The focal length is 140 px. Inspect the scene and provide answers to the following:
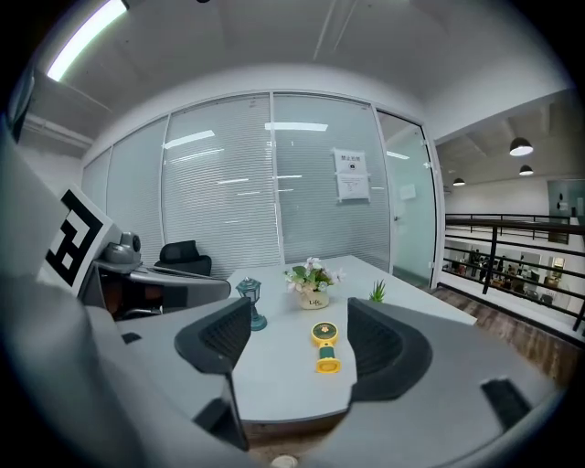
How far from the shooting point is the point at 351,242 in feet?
3.944

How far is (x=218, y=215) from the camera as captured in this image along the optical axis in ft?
3.413

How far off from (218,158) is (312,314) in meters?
1.301

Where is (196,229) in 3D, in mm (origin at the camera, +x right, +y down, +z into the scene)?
(-845, -27, 1026)

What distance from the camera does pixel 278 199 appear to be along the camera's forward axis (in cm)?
108.1

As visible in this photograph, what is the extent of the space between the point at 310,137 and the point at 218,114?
0.904m

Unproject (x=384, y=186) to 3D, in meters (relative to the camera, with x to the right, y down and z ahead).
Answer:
(0.876, -0.460, 1.203)

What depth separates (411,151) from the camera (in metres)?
1.357

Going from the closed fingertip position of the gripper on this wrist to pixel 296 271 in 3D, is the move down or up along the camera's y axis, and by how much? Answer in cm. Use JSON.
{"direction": "down", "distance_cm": 9.2}

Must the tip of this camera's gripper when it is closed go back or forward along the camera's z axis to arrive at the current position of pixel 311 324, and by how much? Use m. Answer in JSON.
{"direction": "forward", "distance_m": 0.314}

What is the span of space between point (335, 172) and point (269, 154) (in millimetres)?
585

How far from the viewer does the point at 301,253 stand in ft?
3.786

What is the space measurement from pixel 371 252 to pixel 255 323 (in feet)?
3.941

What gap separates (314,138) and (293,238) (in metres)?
0.911

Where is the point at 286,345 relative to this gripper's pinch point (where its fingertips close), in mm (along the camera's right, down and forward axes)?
(-22, 279, 236)

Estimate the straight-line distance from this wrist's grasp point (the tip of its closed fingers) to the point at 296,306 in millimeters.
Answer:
502

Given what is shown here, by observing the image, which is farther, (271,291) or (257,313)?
(271,291)

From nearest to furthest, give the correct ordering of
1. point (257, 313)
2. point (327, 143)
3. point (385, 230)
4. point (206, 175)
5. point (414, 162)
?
point (257, 313), point (206, 175), point (327, 143), point (385, 230), point (414, 162)

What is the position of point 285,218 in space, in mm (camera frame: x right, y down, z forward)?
(-88, -115, 1118)

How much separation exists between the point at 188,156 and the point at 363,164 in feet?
5.294

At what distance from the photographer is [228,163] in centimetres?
101.8

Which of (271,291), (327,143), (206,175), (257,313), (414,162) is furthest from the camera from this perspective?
(414,162)

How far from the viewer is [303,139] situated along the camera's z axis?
1082 millimetres

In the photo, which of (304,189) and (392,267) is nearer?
(304,189)

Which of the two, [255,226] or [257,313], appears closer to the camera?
[257,313]

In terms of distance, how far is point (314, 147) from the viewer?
109.8cm

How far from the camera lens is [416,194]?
1.420 m
